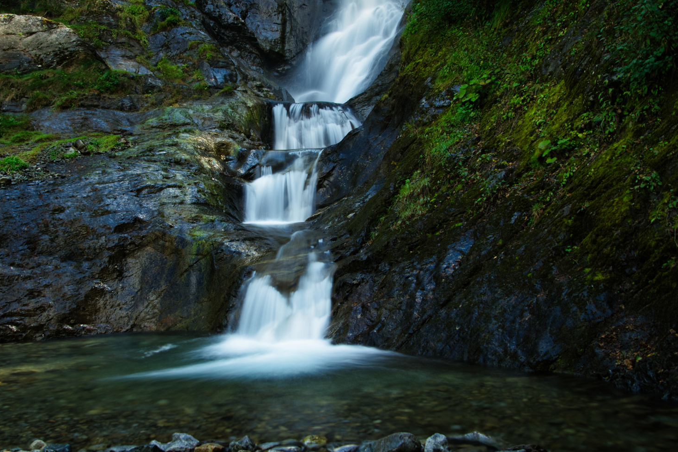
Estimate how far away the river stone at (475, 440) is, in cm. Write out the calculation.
Opposite edges: (446, 436), (505, 445)
Physical span ~ 37.2 cm
Apparent span = sqrt((505 - 446)**2 + (445 - 436)**2) = 60 px
Focal length ~ 400 px
Distance from the camera = focal length * physical span / apparent span = 400 * 37.2 / 60 = 248.0 cm
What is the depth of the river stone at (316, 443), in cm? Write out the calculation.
Opposite edges: (301, 441), (326, 440)
Physical span ~ 16.7 cm
Apparent span = sqrt((326 - 301)**2 + (441 - 440)**2) = 25 px
Distance from the camera = focal length * physical span / apparent span = 400 * 16.7 / 25 = 267.2 cm
